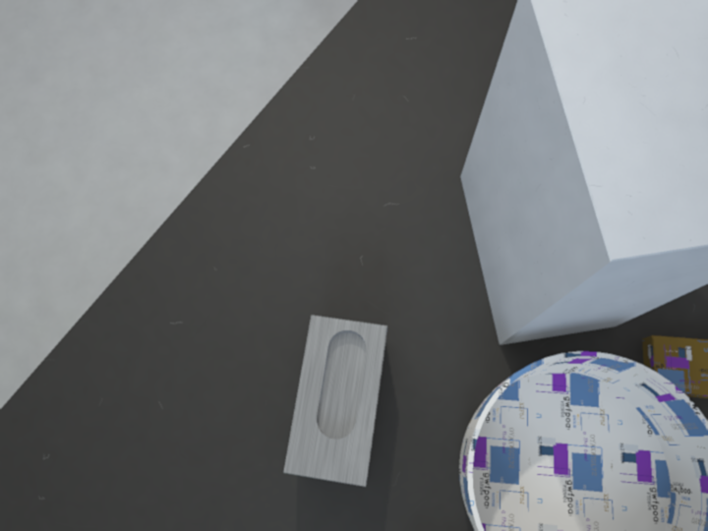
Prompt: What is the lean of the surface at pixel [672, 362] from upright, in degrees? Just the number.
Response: 90

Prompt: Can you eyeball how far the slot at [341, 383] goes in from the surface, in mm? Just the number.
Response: 11

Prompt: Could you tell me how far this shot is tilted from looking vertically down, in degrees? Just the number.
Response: 17

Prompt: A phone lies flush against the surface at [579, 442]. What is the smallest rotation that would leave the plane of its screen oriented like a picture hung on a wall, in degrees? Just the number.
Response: 90

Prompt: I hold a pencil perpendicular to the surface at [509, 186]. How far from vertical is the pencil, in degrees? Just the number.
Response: 90

